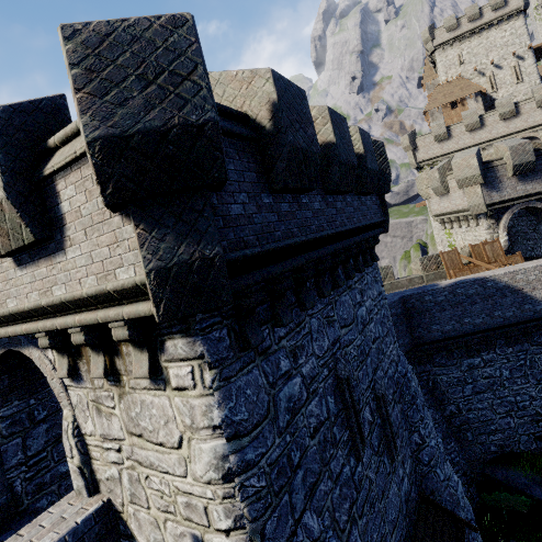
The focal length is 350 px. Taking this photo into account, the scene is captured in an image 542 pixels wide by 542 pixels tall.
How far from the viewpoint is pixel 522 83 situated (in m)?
45.9

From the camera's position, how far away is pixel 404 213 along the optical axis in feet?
268

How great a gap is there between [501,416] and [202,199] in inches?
848

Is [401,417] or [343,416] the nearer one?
[343,416]

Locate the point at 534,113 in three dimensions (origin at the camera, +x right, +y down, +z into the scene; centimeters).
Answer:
(2581, -1565, 3615)

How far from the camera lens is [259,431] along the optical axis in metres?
5.02

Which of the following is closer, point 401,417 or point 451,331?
point 401,417

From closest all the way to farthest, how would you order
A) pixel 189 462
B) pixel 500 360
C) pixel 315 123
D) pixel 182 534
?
pixel 189 462
pixel 182 534
pixel 315 123
pixel 500 360

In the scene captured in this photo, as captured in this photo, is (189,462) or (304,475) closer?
(189,462)

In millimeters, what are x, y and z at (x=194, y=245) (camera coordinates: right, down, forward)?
(-860, -293, 3829)

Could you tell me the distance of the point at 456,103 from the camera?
4932 cm

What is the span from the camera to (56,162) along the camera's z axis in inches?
165

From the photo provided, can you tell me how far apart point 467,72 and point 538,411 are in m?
46.1

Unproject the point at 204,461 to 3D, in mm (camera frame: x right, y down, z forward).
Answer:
(-881, 2446, 4635)

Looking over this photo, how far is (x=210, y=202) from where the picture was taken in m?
3.89

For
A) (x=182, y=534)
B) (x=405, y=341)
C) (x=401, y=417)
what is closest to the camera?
(x=182, y=534)

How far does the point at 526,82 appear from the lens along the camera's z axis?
45.7 metres

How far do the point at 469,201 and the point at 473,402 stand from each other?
1173 cm

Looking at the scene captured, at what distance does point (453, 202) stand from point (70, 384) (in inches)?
996

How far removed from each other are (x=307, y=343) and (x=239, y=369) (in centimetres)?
223

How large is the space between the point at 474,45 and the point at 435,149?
19.4 metres

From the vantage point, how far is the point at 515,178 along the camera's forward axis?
22422 millimetres

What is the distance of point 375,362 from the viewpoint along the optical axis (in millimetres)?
10272
